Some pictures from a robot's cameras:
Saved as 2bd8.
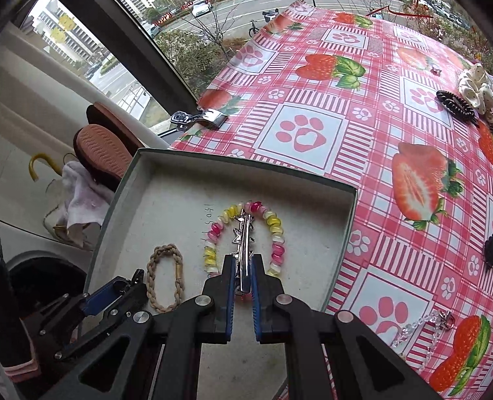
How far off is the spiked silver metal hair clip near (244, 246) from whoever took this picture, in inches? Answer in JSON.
{"value_in": 5}
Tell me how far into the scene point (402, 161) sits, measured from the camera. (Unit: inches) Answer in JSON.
{"value_in": 5}
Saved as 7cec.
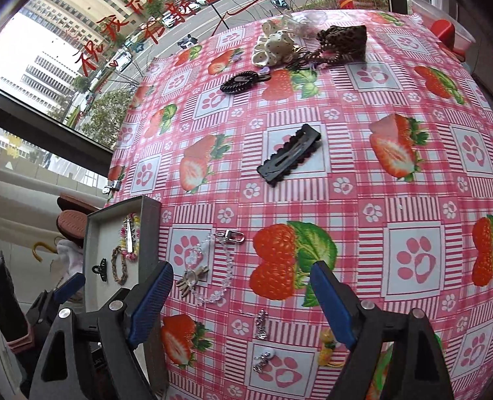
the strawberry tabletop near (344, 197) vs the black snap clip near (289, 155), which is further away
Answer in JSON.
{"value": "black snap clip"}
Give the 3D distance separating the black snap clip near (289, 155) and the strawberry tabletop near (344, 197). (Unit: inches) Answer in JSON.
{"value_in": 3}
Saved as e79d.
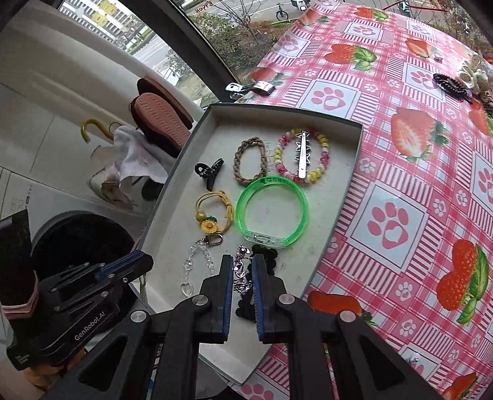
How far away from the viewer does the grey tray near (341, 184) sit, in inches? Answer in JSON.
{"value_in": 8}
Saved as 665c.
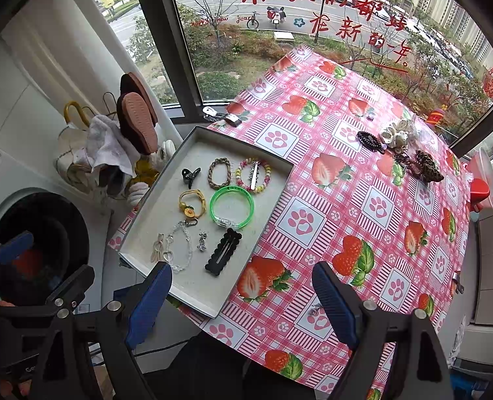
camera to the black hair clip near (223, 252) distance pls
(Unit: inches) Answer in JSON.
{"value_in": 13}
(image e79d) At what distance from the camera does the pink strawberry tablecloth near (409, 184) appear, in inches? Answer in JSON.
{"value_in": 6}
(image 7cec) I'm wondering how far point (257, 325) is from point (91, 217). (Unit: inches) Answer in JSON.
{"value_in": 15}
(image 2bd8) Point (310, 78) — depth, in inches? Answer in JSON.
{"value_in": 8}
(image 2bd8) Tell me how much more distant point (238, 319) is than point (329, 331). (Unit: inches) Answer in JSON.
{"value_in": 3}
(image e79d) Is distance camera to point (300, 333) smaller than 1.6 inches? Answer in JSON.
{"value": false}
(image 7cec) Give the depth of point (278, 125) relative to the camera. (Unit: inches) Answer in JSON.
{"value_in": 9}
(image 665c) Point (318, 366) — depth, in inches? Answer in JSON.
{"value_in": 10}
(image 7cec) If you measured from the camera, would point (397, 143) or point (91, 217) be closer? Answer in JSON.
{"value": "point (397, 143)"}
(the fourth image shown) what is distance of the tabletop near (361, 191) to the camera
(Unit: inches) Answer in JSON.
{"value_in": 14}
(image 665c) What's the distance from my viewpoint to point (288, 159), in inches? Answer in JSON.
{"value_in": 15}
